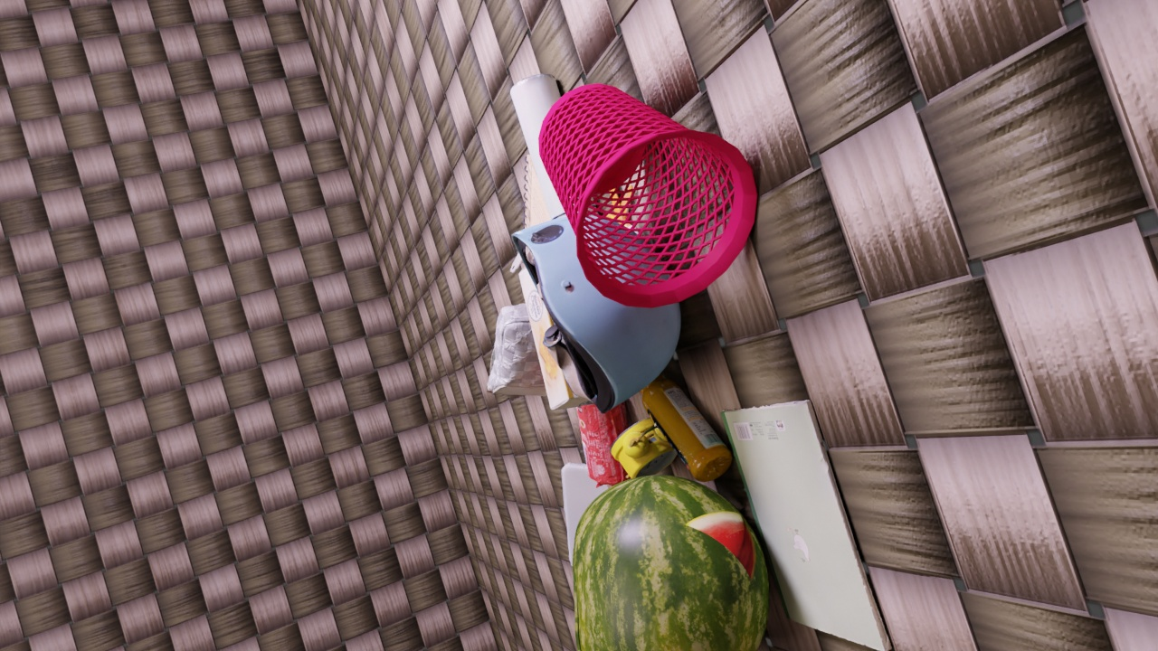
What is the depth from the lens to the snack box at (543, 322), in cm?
115.9
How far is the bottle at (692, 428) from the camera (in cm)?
103.6
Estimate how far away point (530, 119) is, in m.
1.108
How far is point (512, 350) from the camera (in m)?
1.239
